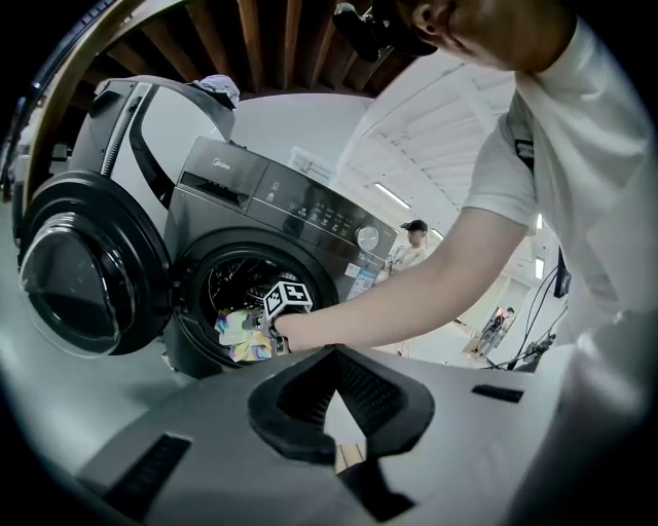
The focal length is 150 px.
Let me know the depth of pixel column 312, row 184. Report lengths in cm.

32.4 cm

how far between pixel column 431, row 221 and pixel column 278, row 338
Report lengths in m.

5.234 m

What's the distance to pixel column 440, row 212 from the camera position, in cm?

332.5 cm

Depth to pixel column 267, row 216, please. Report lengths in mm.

321 mm

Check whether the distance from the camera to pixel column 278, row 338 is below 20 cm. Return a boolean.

false

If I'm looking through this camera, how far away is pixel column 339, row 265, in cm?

40.5 cm

